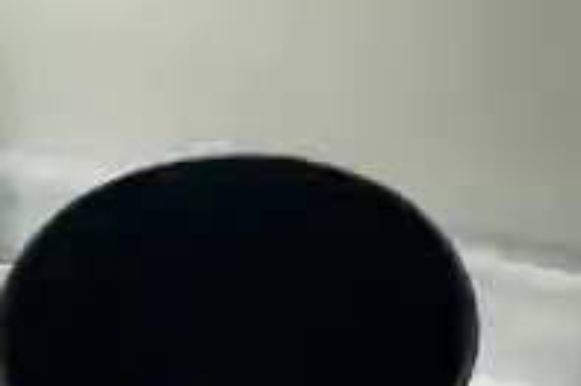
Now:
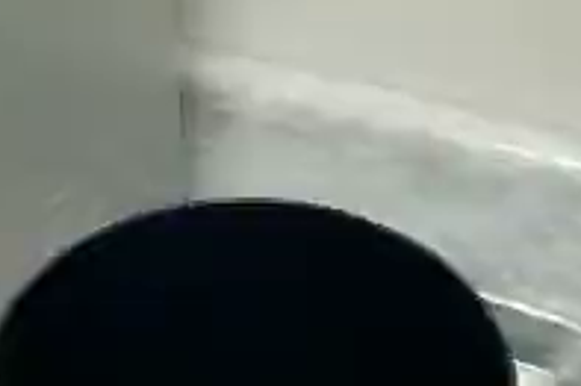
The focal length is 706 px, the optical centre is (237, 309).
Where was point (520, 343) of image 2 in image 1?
hidden
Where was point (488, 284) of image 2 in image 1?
hidden
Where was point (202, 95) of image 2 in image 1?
out of view
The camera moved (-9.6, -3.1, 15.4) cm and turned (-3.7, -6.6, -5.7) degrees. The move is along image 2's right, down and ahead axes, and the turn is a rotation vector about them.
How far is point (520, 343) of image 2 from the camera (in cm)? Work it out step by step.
Same point in image 1: hidden, so can't triangulate
Depth ~ 34.6 cm
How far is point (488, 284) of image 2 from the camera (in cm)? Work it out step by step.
Same point in image 1: hidden, so can't triangulate
Depth ~ 37.5 cm
